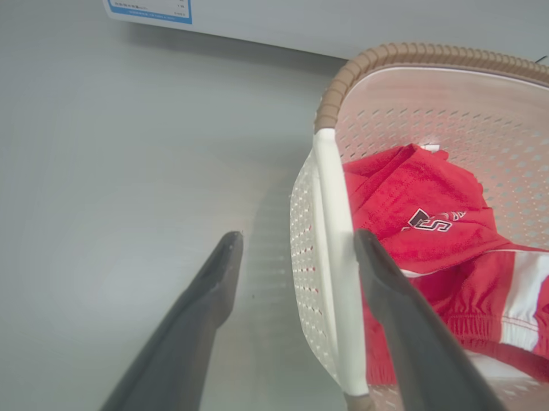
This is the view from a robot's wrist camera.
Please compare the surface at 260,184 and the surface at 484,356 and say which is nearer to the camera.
the surface at 484,356
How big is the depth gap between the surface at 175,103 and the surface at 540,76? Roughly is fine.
12 centimetres
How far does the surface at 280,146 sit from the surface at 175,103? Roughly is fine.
11 centimetres
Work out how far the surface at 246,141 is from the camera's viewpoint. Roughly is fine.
30 centimetres
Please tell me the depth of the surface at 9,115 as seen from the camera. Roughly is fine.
27 centimetres
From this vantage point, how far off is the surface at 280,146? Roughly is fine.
31 centimetres
